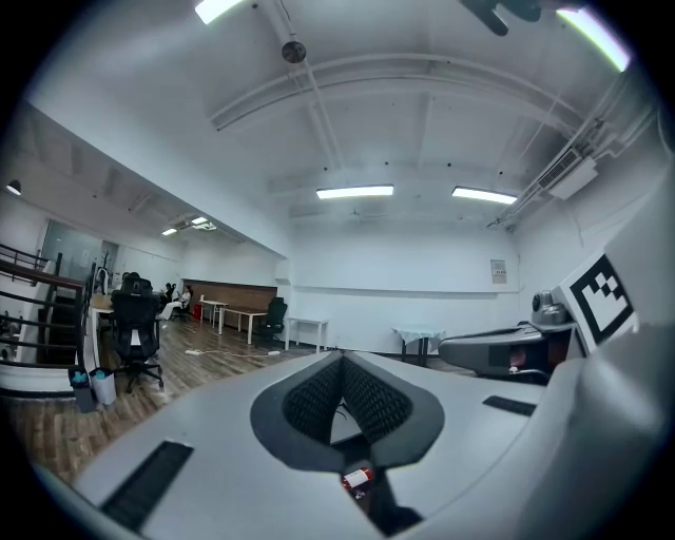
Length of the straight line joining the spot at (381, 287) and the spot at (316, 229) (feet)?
Approximately 7.1 ft.
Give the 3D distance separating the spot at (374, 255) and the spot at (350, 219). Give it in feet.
Around 3.5 ft, point to point.
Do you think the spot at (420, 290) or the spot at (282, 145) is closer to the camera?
It's the spot at (282, 145).
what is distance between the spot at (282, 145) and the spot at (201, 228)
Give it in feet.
The distance is about 11.6 ft.
